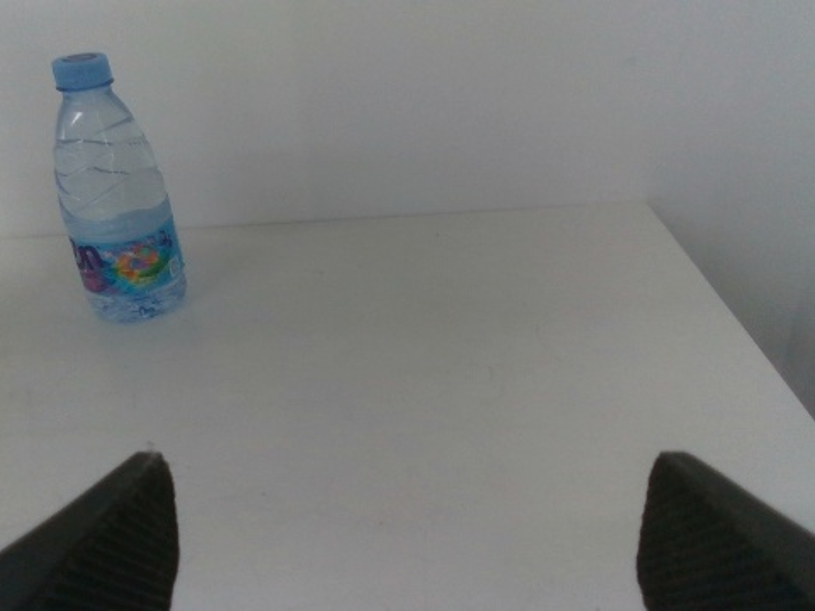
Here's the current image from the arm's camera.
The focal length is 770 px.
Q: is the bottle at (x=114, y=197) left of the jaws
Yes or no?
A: Yes.
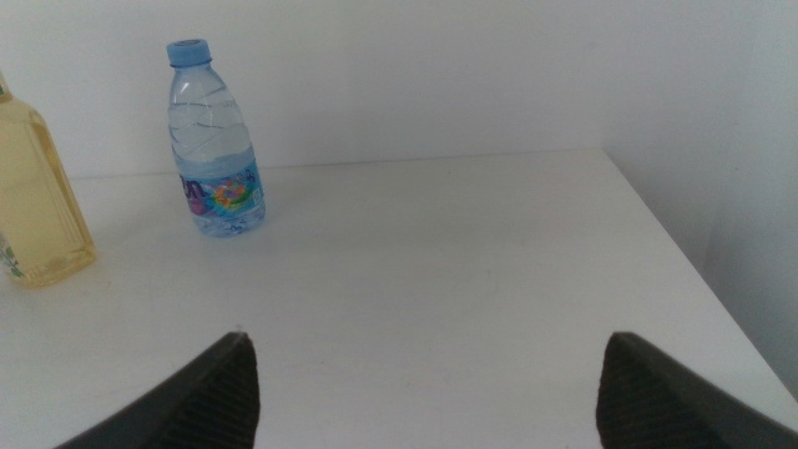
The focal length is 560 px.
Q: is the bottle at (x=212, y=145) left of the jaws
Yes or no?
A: Yes.
